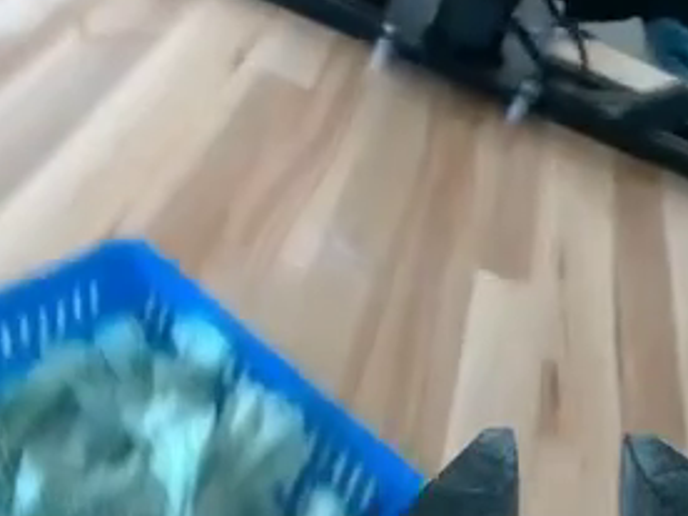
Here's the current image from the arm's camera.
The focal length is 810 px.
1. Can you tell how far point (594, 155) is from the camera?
61.4 centimeters from the camera.
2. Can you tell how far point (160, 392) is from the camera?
30.4 centimeters from the camera.
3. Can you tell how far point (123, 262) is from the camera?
34.0 centimeters from the camera.
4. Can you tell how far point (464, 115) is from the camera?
60.2 centimeters from the camera.
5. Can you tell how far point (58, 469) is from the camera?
26.9 centimeters from the camera.
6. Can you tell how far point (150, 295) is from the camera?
33.8 centimeters from the camera.
